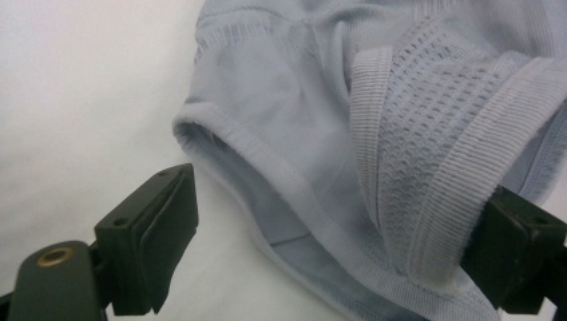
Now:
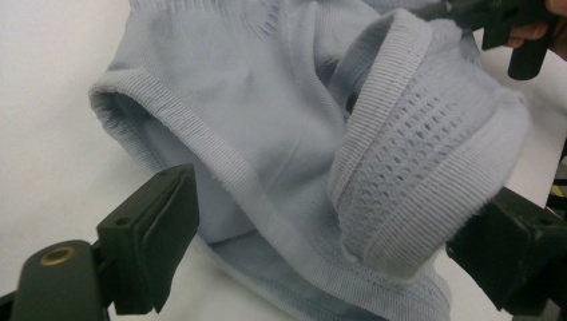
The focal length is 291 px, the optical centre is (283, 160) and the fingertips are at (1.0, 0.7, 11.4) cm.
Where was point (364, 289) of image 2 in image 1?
[414, 294]
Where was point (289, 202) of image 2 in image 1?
[341, 211]
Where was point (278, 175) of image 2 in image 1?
[330, 187]
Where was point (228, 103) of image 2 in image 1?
[283, 122]
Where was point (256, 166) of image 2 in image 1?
[309, 179]
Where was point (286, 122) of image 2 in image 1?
[334, 136]
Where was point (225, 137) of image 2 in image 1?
[282, 154]
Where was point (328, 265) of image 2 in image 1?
[379, 269]
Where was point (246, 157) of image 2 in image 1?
[301, 171]
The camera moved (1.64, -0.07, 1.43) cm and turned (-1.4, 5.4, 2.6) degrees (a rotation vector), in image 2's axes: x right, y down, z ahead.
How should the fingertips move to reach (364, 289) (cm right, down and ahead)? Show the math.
Match in image 1: (414, 294)
Lens distortion: small, but the parallax is too slight for a reliable depth
Depth by eye ≈ 13.2 cm
Right of the camera = (x - centre x) · depth / focal length = (364 - 283) · 13.2 / 291 = 3.7 cm
Down from the camera = (y - centre y) · depth / focal length = (289 - 160) · 13.2 / 291 = 5.9 cm
Offset = (right, down, depth) - fingertips = (3.7, 5.9, 13.2) - (1.0, 0.7, 11.4) = (2.7, 5.2, 1.8) cm
Is that point where the fingertips would close? no
